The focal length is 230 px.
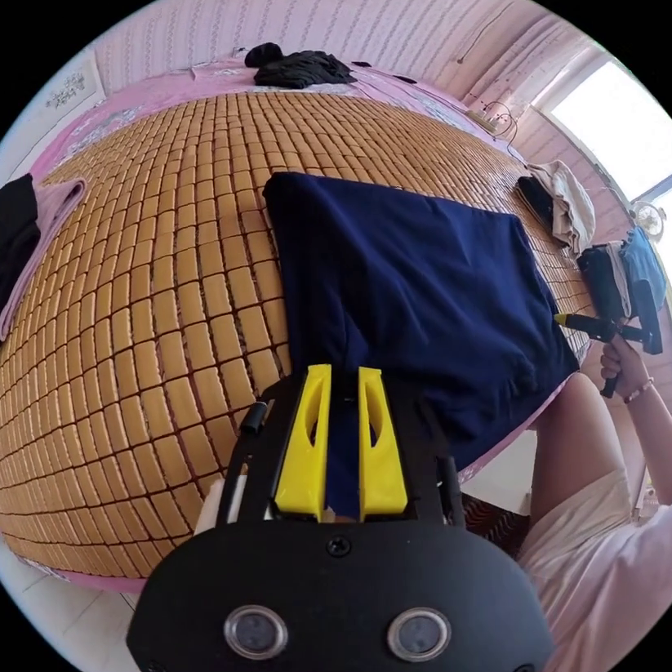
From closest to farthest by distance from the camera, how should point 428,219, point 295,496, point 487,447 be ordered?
point 295,496 → point 487,447 → point 428,219

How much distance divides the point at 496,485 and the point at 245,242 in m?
1.245

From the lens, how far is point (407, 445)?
73 millimetres

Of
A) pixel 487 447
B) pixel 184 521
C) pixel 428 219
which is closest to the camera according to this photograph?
pixel 184 521

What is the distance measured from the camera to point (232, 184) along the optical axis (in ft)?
0.774

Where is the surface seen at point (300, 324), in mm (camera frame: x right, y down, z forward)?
(-29, -10, 190)

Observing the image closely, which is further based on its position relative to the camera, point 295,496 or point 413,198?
point 413,198

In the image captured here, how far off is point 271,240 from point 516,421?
35.2 cm

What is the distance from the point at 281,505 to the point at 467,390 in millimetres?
213

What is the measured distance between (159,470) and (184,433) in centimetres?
3.9

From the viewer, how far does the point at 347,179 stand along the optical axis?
0.286m

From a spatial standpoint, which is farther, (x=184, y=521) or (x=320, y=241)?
(x=320, y=241)

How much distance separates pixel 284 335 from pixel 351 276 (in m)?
0.078

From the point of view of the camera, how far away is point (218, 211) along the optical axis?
220 mm

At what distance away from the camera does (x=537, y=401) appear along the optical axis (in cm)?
24.0

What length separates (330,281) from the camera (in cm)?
19.6

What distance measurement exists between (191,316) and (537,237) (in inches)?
28.09

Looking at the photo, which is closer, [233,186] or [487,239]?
[233,186]

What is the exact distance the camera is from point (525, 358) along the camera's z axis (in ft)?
0.779

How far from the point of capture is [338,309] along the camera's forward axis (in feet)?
0.621

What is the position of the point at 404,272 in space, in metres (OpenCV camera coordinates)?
(0.073, -0.070, 0.240)

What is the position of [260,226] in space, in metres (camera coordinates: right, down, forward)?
(-0.078, -0.115, 0.221)

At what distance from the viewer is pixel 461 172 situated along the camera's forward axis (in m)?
0.408
